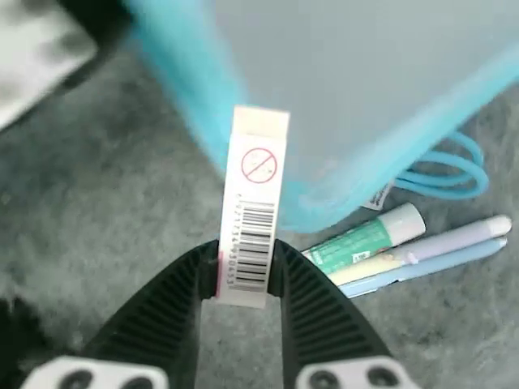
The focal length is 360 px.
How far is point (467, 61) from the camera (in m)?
0.21
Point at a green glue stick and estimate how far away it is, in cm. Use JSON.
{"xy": [365, 241], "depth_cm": 22.5}
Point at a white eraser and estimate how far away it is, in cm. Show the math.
Position in the image: (250, 219)
Opposite edges: (238, 305), (262, 108)
Size in the image = √((262 - 238)² + (305 - 108)²) = 198 px
Physical size ≈ 6.5 cm
Distance from the camera = focal length × physical size / size in the image = 360 × 6.5 / 198 = 11.8 cm
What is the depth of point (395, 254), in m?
0.24
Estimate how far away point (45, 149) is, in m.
0.22
